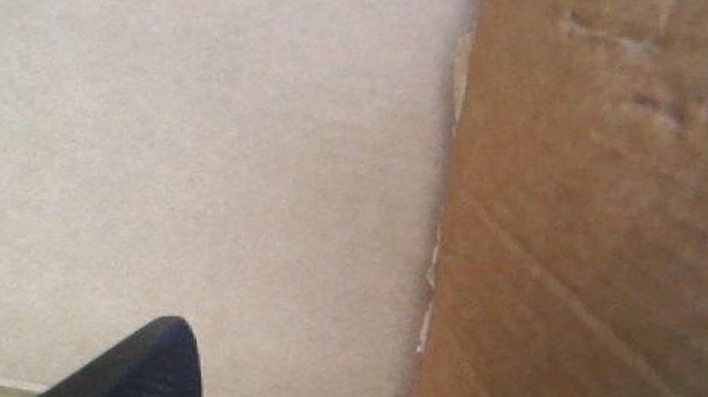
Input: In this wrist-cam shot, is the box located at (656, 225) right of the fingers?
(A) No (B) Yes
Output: B
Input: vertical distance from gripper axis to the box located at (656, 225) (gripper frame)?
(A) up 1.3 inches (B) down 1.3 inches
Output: A
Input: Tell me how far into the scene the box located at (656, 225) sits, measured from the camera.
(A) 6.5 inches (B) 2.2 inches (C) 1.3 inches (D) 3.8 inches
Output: D
